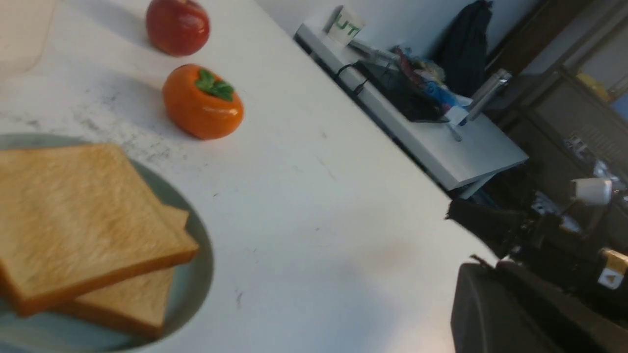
further back: the surface at (155,257) or the surface at (485,219): The surface at (485,219).
the surface at (84,183) depth estimate: 29.4 cm.
more remote of the surface at (494,64) and the surface at (233,185): The surface at (494,64).
